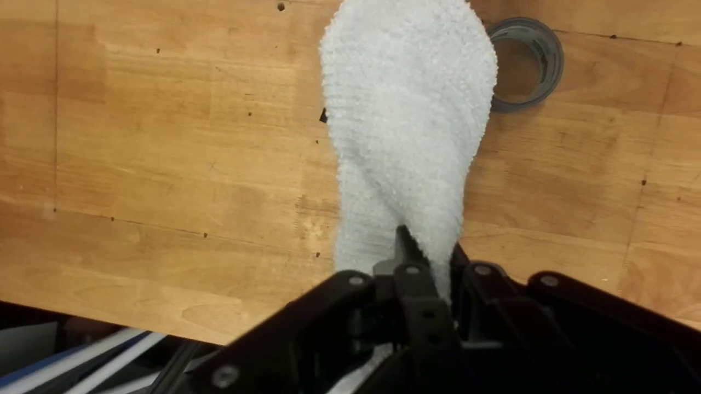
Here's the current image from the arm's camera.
1. In this picture, how far from the camera is the spot at 174,280?
[A] 1.929 m
[B] 1.027 m
[C] 0.547 m
C
2. Depth ordering question: the spot at 461,316 in front of the spot at 72,307 relative to the camera?
[A] Yes
[B] No
A
3. What distance is the spot at 158,273 from the camera at?
[A] 1.198 m
[B] 2.617 m
[C] 0.548 m
C
4. So how far away from us is the spot at 617,292 in this picture?
[A] 0.225 m
[B] 1.007 m
[C] 0.476 m
C
